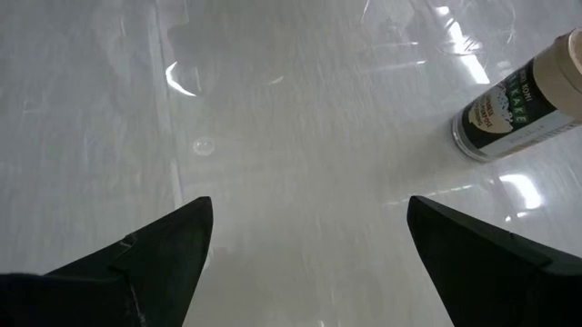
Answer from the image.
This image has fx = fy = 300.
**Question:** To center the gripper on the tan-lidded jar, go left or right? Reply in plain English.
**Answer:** In this image, the tan-lidded jar sits on the gripper's right.

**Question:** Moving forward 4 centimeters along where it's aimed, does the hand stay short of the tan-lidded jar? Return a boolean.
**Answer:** True

